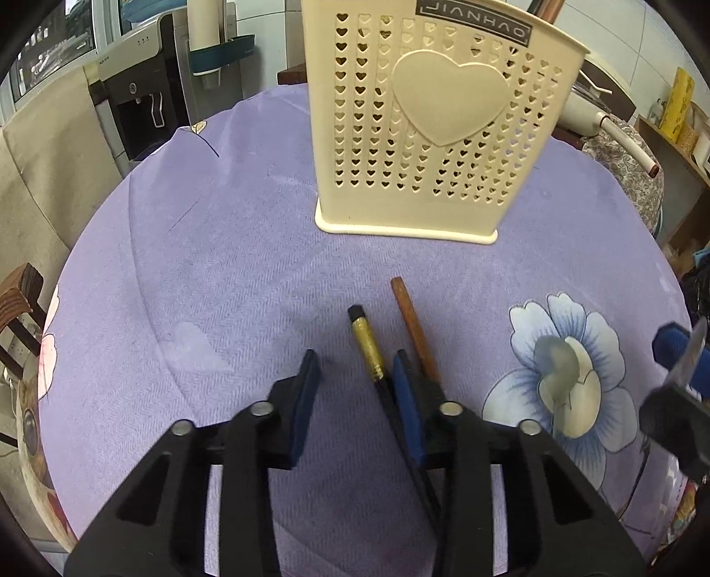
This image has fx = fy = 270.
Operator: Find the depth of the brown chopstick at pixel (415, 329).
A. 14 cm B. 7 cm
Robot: A
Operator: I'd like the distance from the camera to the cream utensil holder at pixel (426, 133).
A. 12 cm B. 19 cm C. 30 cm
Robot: A
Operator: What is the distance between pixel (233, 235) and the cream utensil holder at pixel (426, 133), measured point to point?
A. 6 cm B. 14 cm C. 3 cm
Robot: B
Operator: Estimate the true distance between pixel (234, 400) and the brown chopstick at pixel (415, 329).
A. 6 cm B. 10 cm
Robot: B
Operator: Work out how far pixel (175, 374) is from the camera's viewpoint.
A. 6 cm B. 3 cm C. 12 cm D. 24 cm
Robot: C
